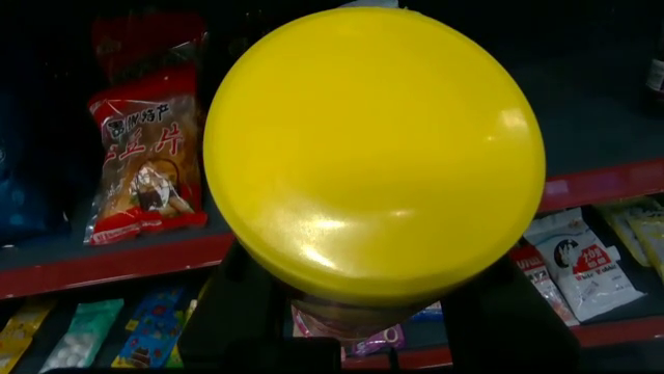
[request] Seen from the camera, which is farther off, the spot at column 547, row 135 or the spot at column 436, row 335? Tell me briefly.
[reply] The spot at column 436, row 335.
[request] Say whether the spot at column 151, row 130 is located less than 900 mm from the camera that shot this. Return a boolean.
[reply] True
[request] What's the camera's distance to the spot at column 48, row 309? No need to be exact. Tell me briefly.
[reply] 976 mm, roughly.
